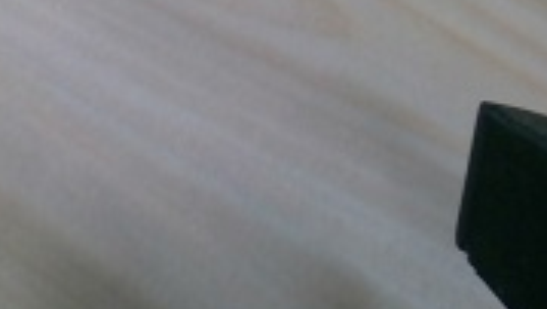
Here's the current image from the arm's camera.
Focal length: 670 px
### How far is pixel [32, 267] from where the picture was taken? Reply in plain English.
Roughly 4.9 inches.

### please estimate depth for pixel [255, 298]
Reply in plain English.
Looks like 5.1 inches.

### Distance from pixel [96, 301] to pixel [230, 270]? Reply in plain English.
Roughly 1.0 inches in a straight line.

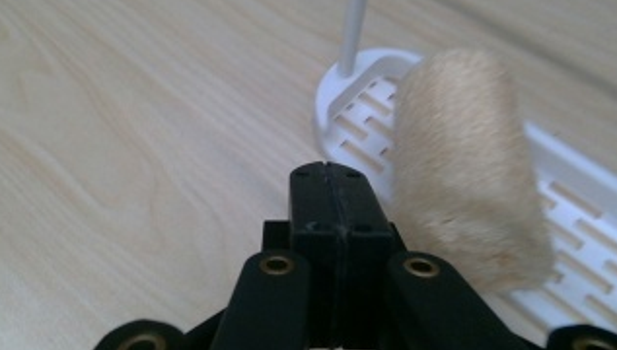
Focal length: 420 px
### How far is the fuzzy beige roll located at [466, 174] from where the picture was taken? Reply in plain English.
Roughly 5.2 inches.

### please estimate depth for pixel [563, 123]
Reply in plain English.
Looks like 8.1 inches.

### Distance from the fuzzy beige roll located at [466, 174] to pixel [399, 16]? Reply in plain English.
Roughly 5.3 inches in a straight line.

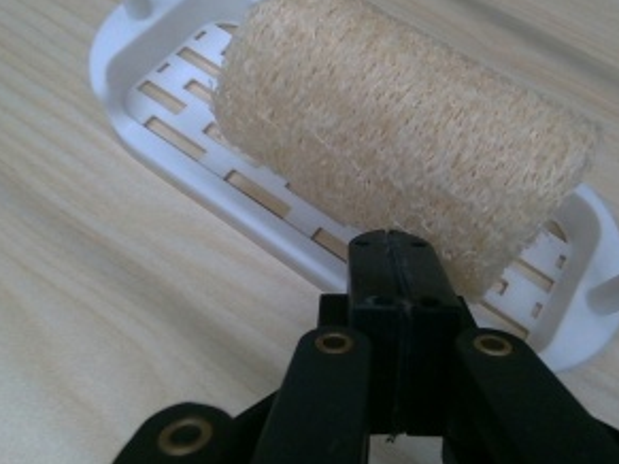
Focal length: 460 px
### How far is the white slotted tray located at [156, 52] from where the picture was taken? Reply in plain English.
Roughly 5.9 inches.

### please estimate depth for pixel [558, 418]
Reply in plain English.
Looks like 2.1 inches.

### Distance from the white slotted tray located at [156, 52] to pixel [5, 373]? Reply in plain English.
Roughly 4.0 inches in a straight line.

